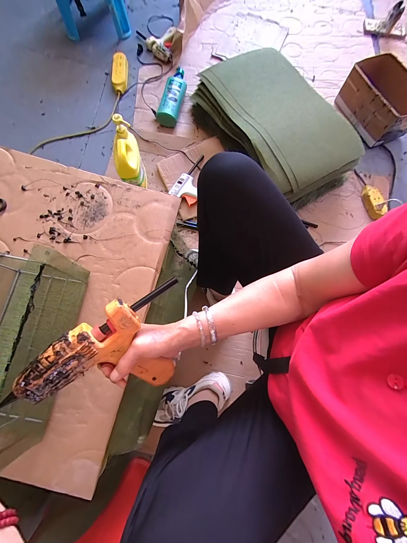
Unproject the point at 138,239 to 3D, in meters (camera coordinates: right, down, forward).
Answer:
(-0.134, -0.065, 0.470)

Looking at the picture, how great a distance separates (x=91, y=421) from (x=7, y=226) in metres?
0.41

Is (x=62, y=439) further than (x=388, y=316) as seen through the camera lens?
Yes

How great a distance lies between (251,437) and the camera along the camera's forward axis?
0.37m

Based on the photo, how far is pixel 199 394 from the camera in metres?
0.62

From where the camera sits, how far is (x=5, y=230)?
0.47 meters

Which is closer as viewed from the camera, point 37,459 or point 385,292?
point 385,292

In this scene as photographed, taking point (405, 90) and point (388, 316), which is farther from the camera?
point (405, 90)

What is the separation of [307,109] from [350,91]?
315mm

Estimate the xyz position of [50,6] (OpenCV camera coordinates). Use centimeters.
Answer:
(-76.5, -132.4, 114.9)

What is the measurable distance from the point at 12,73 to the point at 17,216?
95.2 centimetres

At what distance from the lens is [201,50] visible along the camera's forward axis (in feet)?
3.50

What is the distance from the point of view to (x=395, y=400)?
0.19 metres

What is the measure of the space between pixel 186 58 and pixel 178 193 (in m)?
0.72

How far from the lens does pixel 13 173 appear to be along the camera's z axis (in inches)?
19.40

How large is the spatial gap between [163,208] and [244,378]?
0.57 metres

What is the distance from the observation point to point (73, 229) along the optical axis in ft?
1.56

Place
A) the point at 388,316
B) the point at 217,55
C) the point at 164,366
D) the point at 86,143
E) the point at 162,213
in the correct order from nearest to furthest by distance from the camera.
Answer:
the point at 388,316 < the point at 164,366 < the point at 162,213 < the point at 86,143 < the point at 217,55

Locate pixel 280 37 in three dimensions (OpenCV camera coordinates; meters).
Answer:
(0.383, -1.164, 1.145)

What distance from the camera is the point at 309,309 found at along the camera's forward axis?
1.163ft

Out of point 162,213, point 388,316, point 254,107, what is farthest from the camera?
point 254,107

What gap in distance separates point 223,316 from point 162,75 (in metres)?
1.14

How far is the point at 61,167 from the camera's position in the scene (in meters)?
0.51
